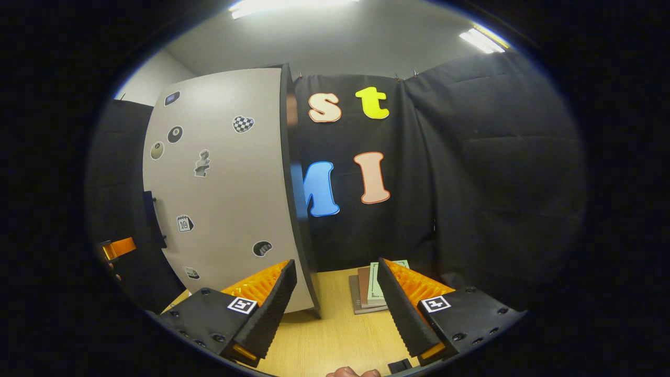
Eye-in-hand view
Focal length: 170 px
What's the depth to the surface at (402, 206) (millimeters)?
Around 933 millimeters
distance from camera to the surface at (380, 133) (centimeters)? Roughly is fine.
Around 93 centimeters
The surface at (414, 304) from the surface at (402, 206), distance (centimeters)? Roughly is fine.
Around 93 centimeters
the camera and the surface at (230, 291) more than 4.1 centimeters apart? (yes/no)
Yes
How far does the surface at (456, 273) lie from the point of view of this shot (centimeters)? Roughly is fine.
Around 65 centimeters
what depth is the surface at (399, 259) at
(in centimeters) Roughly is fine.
Around 95 centimeters
